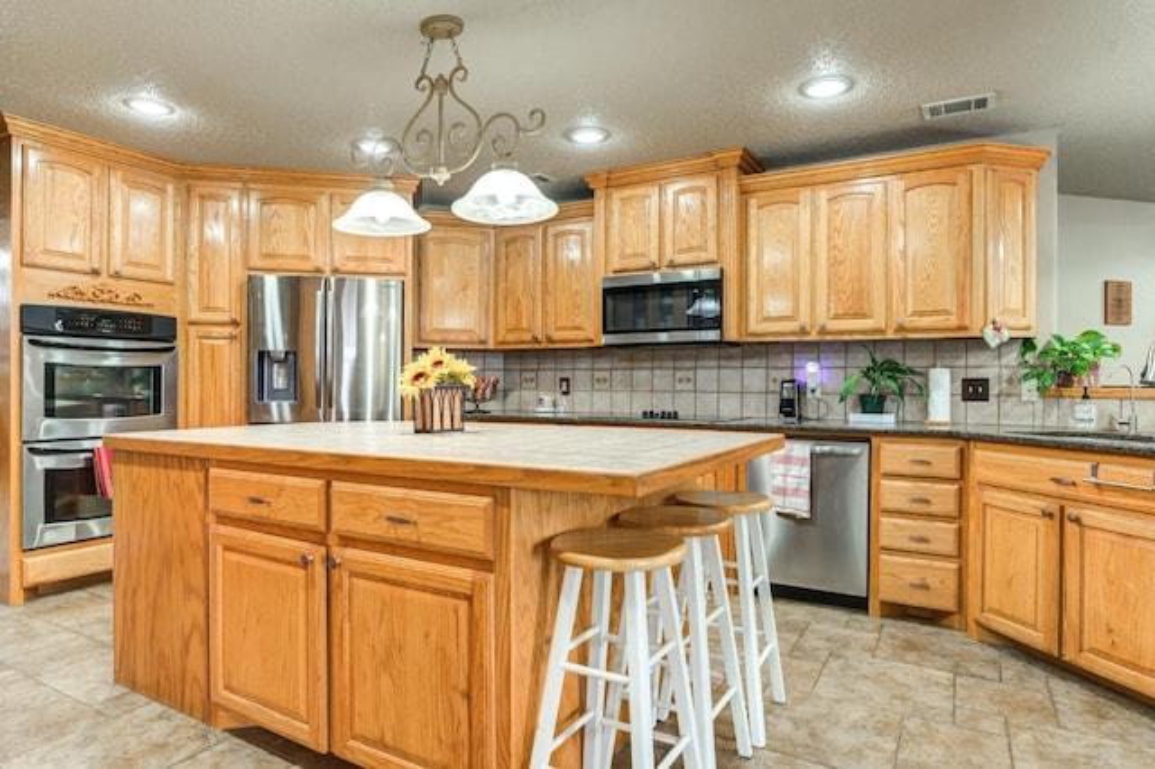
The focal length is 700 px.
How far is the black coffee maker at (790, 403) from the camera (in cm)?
388.7
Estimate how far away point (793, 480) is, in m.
3.295
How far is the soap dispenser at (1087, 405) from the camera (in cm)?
324.0
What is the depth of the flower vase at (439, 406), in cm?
244.5
